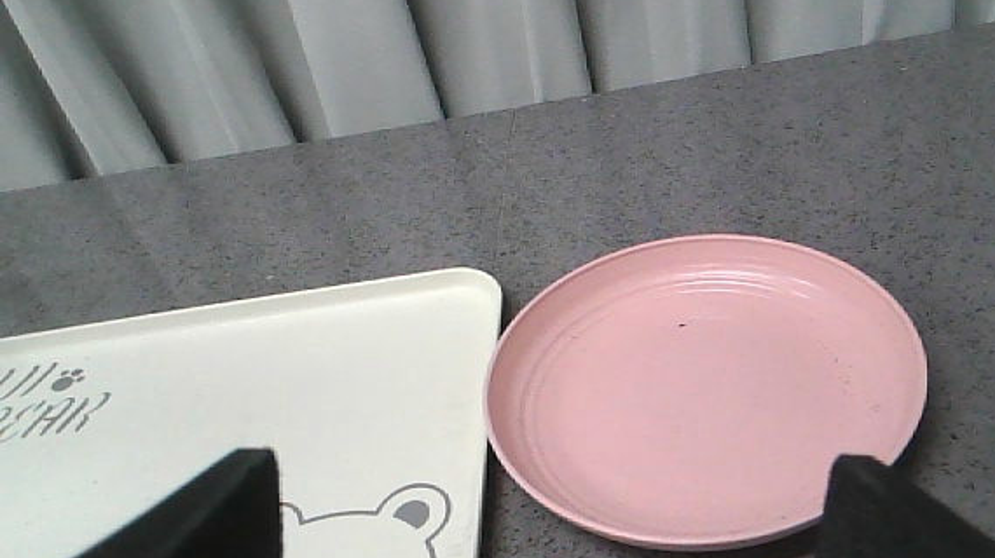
Suppose you drive the end effector forward by 20 in. Would you still come up short of the pink plate?
no
The pink plate on the left side of the tool?
no
